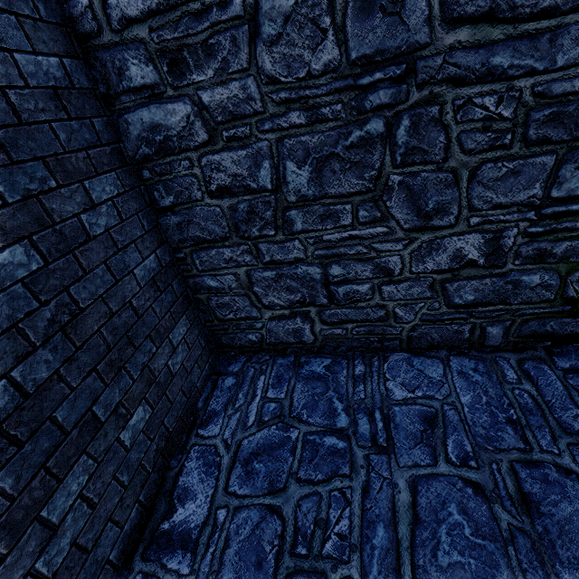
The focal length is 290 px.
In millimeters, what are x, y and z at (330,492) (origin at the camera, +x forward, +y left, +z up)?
(2279, -324, -1599)

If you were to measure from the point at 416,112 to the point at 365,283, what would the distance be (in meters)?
1.48

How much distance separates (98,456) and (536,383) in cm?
372

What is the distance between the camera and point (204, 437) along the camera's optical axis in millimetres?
2906

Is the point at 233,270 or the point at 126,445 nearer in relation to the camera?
the point at 126,445

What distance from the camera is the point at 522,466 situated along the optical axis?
2.17 metres

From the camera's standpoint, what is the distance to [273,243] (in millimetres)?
2830

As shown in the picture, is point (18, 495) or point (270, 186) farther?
point (270, 186)

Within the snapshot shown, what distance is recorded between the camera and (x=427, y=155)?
221cm

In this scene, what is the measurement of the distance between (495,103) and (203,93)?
6.87 feet

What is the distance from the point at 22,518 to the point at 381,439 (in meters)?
2.46

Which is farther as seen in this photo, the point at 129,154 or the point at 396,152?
the point at 129,154

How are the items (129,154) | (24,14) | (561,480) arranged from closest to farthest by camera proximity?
(24,14), (561,480), (129,154)

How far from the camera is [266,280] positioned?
3088 millimetres

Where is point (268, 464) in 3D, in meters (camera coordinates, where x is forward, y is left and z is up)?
(2.56, 0.19, -1.55)

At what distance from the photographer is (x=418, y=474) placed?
2.26 metres

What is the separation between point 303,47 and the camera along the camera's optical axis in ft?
6.47

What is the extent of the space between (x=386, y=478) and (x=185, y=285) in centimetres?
264

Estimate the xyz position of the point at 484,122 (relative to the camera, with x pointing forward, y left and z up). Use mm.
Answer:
(2045, -1377, 1179)

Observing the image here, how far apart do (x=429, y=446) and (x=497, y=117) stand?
256 cm

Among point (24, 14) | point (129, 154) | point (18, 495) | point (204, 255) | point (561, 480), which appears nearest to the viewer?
point (18, 495)

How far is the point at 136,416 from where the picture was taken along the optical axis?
2402 millimetres

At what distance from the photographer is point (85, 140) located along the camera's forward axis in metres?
2.15
